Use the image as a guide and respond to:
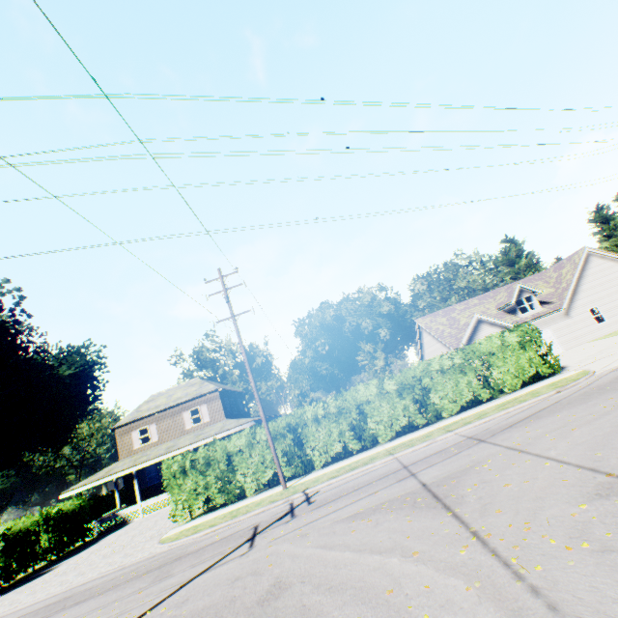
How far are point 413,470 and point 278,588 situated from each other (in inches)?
225

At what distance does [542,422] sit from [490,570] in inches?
295

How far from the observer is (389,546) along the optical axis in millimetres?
6012

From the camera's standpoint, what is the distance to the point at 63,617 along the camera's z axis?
9.05 metres

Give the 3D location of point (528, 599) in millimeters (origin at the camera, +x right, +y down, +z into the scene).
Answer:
(2590, 3421, 3643)

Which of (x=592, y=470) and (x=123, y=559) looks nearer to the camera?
(x=592, y=470)

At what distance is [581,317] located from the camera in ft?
89.8

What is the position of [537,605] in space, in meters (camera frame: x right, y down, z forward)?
(2.59, 3.37, 3.51)

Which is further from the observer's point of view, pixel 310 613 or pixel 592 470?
pixel 592 470

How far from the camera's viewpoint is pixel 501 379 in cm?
1808

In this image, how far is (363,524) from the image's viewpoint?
7.45 meters

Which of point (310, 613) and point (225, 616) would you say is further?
point (225, 616)

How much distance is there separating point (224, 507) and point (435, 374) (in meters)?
13.0

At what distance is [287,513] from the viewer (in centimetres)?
1085

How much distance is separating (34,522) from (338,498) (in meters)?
21.7

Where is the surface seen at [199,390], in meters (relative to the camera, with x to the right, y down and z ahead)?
(-10.72, 7.98, 30.23)

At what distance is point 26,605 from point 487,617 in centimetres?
1712

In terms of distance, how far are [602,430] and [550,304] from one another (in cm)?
2581

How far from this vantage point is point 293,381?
71062 millimetres

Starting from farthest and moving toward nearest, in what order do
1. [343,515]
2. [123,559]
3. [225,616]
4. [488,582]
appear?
[123,559], [343,515], [225,616], [488,582]

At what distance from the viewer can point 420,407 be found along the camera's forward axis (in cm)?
1675

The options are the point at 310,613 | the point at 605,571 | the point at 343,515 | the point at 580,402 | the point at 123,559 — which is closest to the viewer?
the point at 605,571

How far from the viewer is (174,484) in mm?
15898
